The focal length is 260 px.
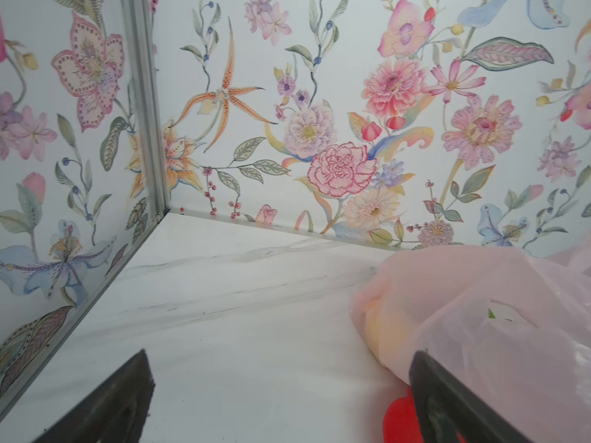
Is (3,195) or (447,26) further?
(447,26)

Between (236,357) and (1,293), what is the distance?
12.56 inches

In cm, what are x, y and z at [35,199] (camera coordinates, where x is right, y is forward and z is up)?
(-36.7, 34.9, 3.0)

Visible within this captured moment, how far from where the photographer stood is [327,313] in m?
0.486

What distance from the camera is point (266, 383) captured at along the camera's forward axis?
36.8 centimetres

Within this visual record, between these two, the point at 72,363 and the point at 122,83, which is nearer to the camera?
the point at 72,363

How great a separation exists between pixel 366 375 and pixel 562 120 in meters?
0.631

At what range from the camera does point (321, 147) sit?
0.607 metres

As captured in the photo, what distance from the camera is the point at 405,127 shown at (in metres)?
0.585

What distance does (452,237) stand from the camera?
2.357 feet

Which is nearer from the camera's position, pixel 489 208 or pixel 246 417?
pixel 246 417

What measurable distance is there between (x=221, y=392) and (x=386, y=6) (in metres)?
0.644

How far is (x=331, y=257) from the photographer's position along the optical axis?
61.3 centimetres

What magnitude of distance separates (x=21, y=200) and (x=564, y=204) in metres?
1.067

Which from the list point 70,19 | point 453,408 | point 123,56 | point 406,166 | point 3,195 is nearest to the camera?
point 453,408

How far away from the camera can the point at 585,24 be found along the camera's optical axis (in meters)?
0.488

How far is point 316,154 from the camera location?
61.5 cm

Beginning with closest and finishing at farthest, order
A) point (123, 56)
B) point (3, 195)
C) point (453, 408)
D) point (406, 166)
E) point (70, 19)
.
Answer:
point (453, 408) → point (3, 195) → point (70, 19) → point (123, 56) → point (406, 166)

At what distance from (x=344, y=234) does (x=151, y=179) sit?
1.663 feet

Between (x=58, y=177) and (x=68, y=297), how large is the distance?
196 mm

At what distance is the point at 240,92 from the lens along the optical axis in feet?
1.809

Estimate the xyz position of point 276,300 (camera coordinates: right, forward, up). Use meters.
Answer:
(-0.036, 0.485, -0.136)

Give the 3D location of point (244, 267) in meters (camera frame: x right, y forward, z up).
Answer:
(-0.106, 0.538, -0.089)
